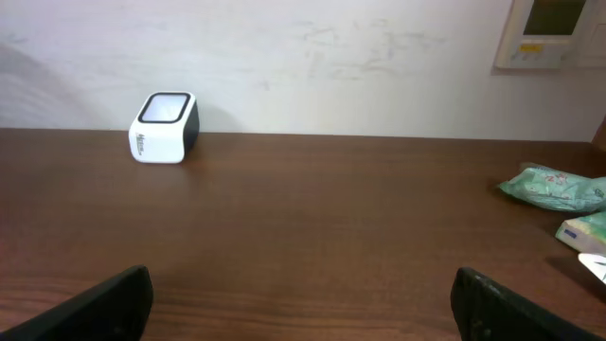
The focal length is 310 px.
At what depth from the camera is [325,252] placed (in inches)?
13.43

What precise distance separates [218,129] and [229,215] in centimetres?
28.8

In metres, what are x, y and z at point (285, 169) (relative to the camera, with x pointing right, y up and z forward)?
(-0.024, 0.000, 0.507)

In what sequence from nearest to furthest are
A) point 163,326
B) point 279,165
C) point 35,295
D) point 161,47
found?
1. point 163,326
2. point 35,295
3. point 279,165
4. point 161,47

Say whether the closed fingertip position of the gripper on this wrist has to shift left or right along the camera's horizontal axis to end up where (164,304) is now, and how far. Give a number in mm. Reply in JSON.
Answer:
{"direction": "left", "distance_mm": 125}

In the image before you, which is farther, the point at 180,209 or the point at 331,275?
the point at 180,209

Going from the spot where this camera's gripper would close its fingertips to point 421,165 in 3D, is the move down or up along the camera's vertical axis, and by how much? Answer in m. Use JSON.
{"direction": "up", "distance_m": 0.042}

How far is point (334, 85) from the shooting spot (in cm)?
58.4

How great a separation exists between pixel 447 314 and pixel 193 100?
1.616 feet

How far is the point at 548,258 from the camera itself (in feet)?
1.106

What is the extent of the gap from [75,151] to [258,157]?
33.7 cm

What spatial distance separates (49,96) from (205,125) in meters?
0.318

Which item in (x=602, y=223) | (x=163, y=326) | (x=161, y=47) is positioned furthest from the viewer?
(x=161, y=47)

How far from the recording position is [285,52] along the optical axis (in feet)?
1.835

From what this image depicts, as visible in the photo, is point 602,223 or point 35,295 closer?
point 35,295

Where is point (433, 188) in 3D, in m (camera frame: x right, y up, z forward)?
(0.200, -0.030, 0.460)

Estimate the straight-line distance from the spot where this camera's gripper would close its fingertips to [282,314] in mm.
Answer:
202

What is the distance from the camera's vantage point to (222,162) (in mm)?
524

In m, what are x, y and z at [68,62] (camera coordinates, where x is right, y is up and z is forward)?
(-0.443, 0.205, 0.581)

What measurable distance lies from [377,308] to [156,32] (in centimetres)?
56.7

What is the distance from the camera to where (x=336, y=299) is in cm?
28.6

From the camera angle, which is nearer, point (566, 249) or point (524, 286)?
point (524, 286)

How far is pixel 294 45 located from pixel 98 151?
404mm

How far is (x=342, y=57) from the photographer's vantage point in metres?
0.559

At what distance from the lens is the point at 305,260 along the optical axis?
0.331 meters

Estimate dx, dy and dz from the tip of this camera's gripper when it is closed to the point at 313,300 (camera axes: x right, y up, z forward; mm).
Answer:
(13, -88, 191)

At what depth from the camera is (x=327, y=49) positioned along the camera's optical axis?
0.555 metres
